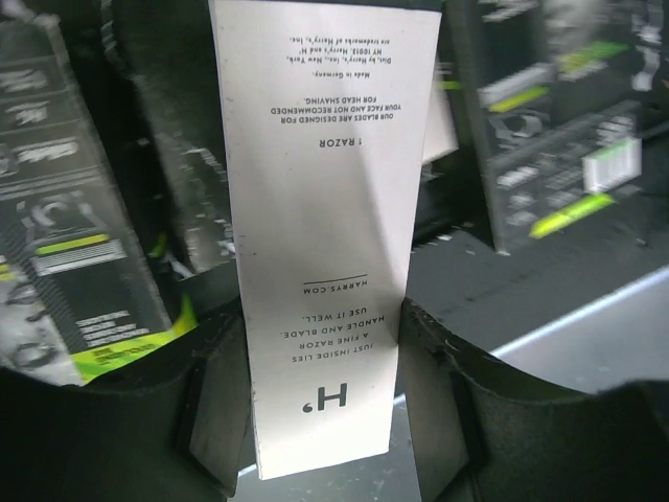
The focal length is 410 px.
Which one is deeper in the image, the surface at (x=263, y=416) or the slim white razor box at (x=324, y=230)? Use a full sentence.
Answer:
Comparing the surface at (x=263, y=416) and the slim white razor box at (x=324, y=230), the more distant object is the surface at (x=263, y=416).
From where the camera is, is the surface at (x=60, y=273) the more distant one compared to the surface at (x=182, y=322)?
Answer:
no
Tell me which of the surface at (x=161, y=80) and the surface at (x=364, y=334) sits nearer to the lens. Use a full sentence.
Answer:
Measured from the camera, the closer of the surface at (x=161, y=80) and the surface at (x=364, y=334) is the surface at (x=364, y=334).
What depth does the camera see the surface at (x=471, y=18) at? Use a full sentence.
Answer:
The camera sees the surface at (x=471, y=18) at a depth of 180 millimetres.
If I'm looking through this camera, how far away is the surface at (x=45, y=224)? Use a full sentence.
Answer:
The depth at the surface at (x=45, y=224) is 169 millimetres.
